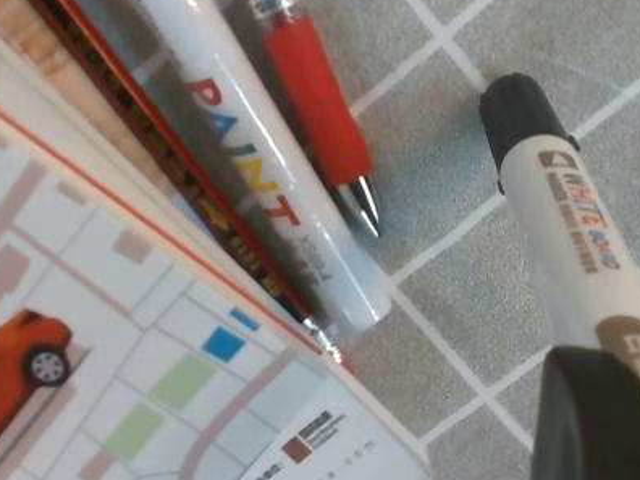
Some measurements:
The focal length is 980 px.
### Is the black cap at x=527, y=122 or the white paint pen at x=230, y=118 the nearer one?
black cap

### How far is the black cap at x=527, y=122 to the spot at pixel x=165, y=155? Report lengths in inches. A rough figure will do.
3

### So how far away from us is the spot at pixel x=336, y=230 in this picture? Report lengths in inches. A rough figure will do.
9

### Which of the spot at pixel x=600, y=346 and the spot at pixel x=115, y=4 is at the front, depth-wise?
spot at pixel x=600, y=346

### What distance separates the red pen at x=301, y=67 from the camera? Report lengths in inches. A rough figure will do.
8

